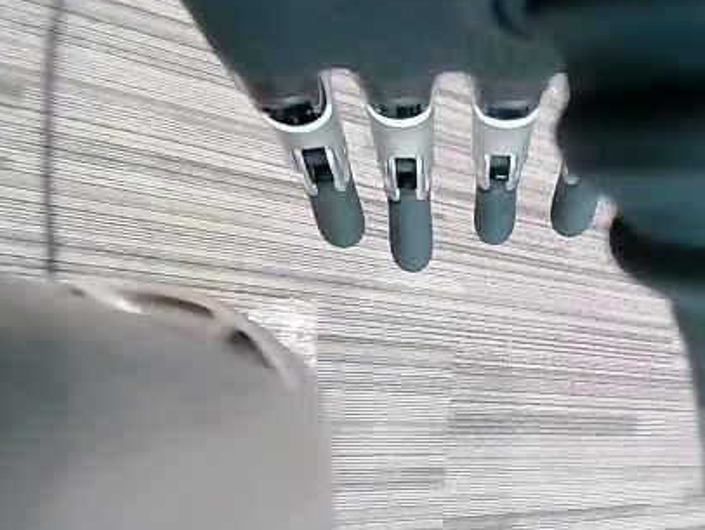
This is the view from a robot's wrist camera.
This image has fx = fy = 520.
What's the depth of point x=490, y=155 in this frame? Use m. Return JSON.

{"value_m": 0.15}

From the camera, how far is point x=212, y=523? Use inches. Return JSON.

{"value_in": 5}

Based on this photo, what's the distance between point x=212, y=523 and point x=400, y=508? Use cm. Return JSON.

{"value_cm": 47}

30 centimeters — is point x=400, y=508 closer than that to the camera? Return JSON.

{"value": false}

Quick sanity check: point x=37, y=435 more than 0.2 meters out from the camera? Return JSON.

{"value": false}

